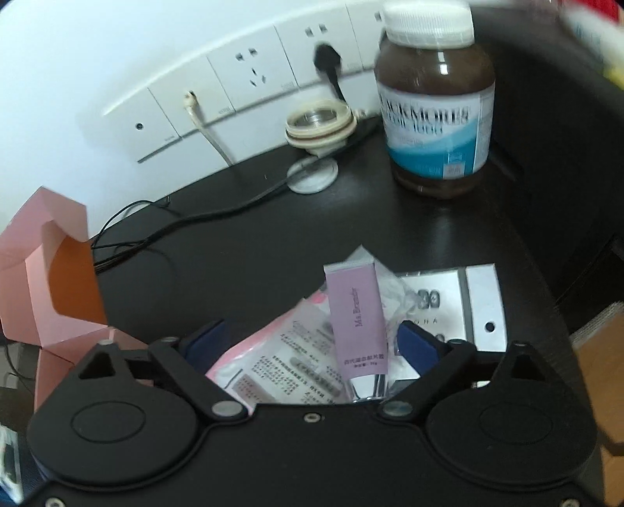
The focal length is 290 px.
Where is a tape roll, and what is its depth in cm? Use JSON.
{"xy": [318, 125], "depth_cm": 30.2}
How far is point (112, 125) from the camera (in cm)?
29.9
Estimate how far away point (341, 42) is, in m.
0.272
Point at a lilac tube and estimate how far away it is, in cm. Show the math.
Location: (357, 324)
Edge pixels: (334, 334), (384, 326)
Size in the image = √((384 - 334)² + (334 - 326)²) = 51 px
True size ≈ 3.4 cm
Depth = focal length × true size / size in the image = 290 × 3.4 / 51 = 19.3 cm
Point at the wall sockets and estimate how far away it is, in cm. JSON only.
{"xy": [242, 86], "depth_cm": 30.2}
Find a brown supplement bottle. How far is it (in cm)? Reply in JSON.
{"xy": [437, 109], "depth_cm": 16.9}
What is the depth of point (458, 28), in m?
0.128
